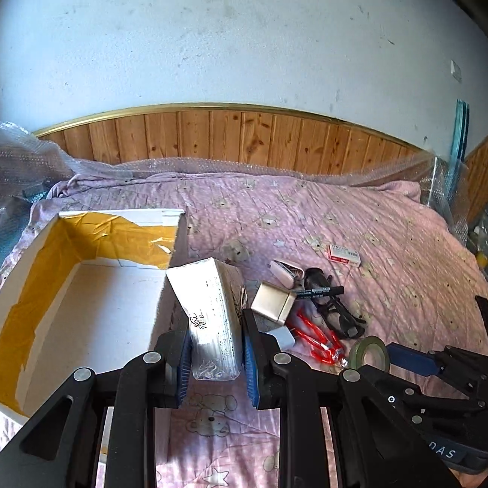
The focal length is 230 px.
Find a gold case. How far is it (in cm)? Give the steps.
Location: (273, 302)
Edge pixels: (255, 295), (290, 310)
Span in pixels = sqrt((290 - 255)^2 + (310 - 295)^2) = 38 px
Physical span: about 5.1 cm
Depth = focal length * physical span / span in pixels = 230 * 5.1 / 38 = 30.9 cm
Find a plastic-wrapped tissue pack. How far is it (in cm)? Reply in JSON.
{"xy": [212, 315], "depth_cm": 9.1}
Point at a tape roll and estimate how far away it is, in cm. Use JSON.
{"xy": [368, 353], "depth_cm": 15.9}
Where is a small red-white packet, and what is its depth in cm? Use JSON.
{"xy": [344, 255], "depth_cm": 40.4}
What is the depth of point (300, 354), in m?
0.277
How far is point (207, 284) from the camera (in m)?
0.093
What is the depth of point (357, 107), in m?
0.530
